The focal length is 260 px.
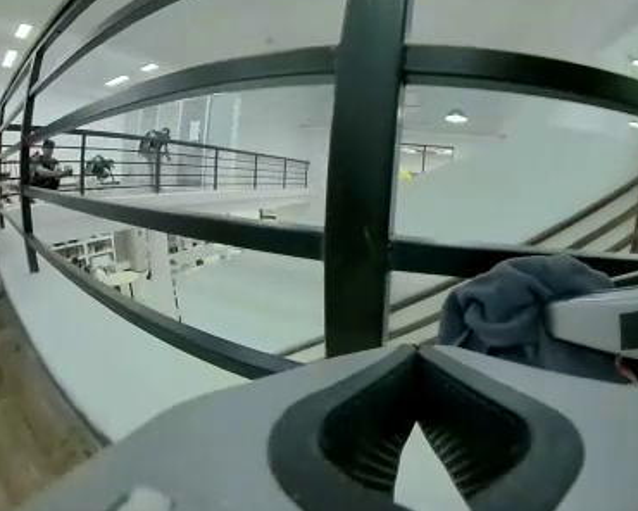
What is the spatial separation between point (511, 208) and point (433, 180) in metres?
0.525

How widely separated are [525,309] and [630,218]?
6.469ft

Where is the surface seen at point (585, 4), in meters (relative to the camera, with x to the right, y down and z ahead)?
(2.288, -2.421, 0.923)

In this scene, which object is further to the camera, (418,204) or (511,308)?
(418,204)

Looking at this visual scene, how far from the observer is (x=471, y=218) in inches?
55.04

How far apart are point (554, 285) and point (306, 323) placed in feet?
6.792

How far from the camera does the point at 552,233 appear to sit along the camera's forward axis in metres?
1.177

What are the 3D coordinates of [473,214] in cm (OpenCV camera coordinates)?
(92.4, -23.8, 139.0)

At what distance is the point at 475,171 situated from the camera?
133.9 centimetres

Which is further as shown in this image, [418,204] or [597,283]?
[418,204]

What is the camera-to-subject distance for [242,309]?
7.853ft

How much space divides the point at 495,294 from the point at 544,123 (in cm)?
175.2

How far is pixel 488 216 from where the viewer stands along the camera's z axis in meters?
1.347

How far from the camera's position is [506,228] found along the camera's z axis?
130.9 centimetres

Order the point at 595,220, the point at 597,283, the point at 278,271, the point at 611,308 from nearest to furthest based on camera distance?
the point at 611,308, the point at 597,283, the point at 595,220, the point at 278,271

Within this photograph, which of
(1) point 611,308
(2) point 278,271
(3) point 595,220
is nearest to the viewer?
(1) point 611,308

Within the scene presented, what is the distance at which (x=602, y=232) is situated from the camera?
1011 mm

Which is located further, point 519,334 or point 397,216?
point 397,216

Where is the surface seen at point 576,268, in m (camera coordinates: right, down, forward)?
(0.155, 0.014, 0.111)

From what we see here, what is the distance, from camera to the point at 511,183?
1248 millimetres

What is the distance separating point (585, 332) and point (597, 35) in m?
3.313

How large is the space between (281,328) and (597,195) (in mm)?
2523

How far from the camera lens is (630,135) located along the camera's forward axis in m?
0.786
